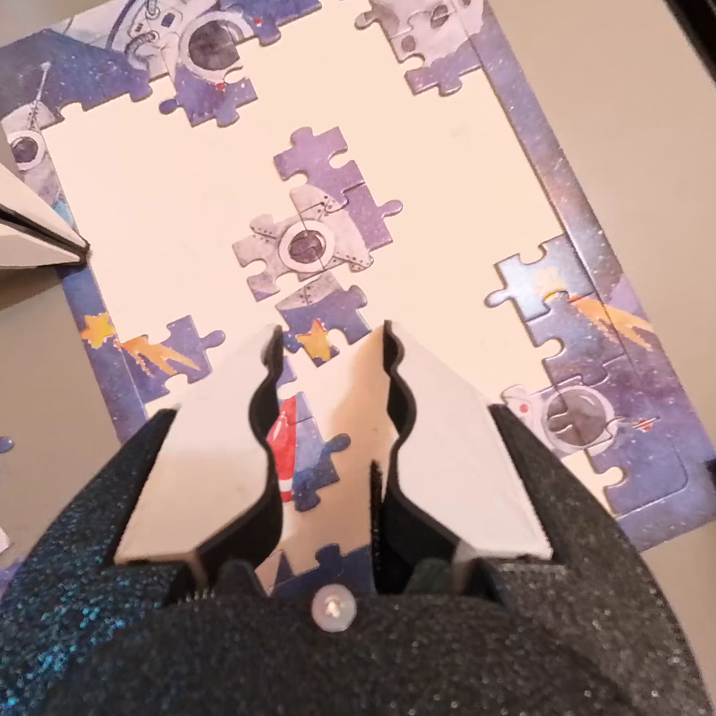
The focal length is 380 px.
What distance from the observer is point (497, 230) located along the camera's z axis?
0.165 metres

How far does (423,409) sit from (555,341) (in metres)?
0.096

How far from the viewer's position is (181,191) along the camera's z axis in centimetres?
16.4

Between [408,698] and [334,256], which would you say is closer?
[408,698]

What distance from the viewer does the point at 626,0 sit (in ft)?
0.572

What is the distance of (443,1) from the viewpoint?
0.569 ft

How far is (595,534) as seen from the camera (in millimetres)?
66

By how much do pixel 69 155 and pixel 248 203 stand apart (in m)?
0.083

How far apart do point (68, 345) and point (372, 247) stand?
0.446 ft

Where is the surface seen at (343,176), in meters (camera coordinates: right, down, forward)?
(-0.006, -0.078, 0.165)

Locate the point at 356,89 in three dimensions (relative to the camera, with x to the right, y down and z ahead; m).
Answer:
(-0.001, -0.119, 0.171)

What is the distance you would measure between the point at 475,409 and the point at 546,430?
0.080m

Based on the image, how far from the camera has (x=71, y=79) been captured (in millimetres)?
167

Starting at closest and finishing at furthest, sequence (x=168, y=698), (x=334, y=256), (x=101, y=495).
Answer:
(x=168, y=698) < (x=101, y=495) < (x=334, y=256)

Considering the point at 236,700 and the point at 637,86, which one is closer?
the point at 236,700

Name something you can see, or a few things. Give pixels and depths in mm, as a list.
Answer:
- puzzle tray (538, 148): 168 mm

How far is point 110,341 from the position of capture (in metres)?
0.156

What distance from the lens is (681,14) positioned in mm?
180
